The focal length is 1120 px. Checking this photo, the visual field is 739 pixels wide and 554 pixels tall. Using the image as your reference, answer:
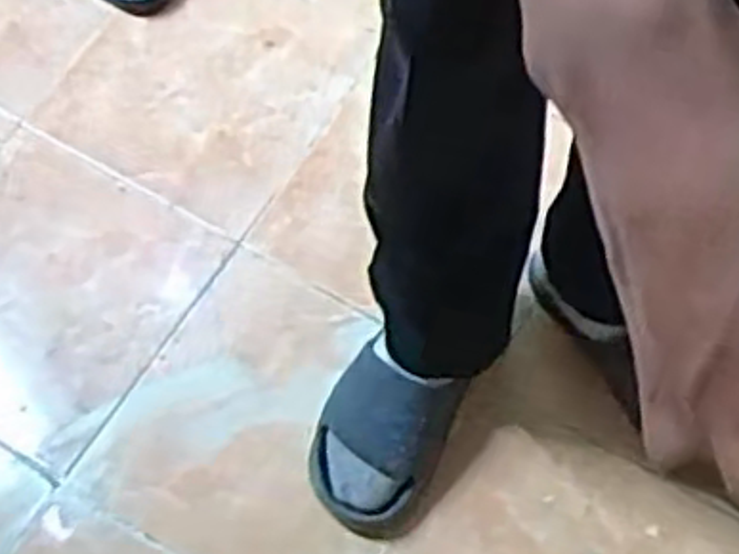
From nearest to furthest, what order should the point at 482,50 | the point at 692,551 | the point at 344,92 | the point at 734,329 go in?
the point at 734,329, the point at 482,50, the point at 692,551, the point at 344,92

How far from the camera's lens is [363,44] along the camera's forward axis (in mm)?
1258

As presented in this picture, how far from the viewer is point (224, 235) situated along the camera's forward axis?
115.8 cm

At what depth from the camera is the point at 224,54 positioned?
1.268m

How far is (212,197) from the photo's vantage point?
1178 mm

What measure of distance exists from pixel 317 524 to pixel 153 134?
0.466 meters

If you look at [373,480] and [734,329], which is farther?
[373,480]

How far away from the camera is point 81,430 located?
42.14 inches

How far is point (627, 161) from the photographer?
9.22 inches

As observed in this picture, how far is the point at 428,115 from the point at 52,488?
587 millimetres

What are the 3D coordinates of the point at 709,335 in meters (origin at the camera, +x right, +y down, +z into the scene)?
(0.070, 0.012, 0.230)

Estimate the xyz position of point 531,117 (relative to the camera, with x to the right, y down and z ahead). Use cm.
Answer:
(11.4, -11.1, 79.0)

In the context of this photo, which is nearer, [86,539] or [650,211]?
[650,211]

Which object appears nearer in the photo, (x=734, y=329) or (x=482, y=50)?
(x=734, y=329)

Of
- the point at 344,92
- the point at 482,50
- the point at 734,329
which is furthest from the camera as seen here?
the point at 344,92

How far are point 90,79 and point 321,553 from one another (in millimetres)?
598

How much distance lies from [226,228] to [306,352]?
0.539ft

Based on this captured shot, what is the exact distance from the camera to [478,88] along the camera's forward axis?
0.710m

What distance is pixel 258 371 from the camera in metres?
1.087

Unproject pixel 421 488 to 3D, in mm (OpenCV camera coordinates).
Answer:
(48, 196, 1026)

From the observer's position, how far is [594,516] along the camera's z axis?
3.331ft

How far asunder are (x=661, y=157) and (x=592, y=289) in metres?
0.792

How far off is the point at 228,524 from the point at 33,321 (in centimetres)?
28.9
